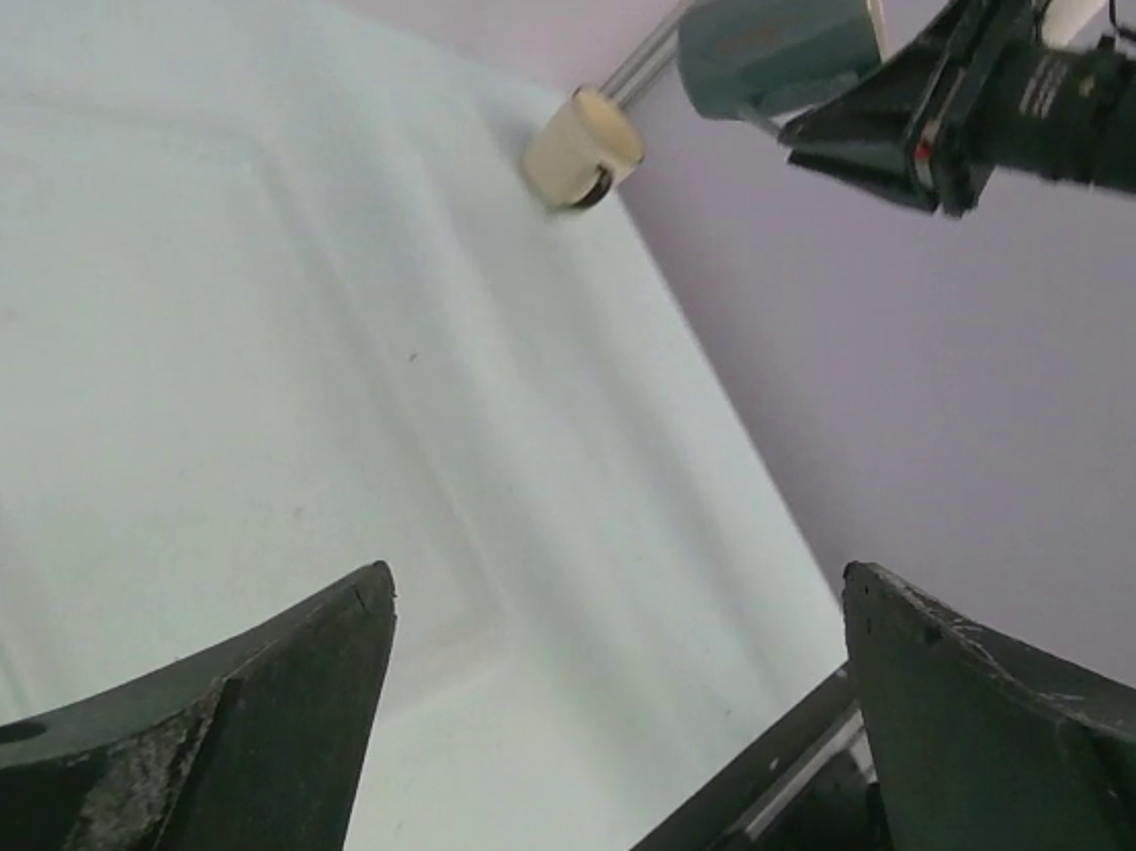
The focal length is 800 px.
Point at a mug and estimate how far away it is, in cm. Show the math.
Pixel: (588, 148)
Edges: (540, 195), (623, 113)
Apparent span = sqrt((623 - 540)**2 + (195 - 113)**2) = 117 px
Physical span ~ 11.4 cm
Depth = focal length * physical span / apparent span = 800 * 11.4 / 117 = 77.9 cm
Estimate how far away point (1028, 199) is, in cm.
73.3
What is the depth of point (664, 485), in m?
0.69
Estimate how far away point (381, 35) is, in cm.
69.5
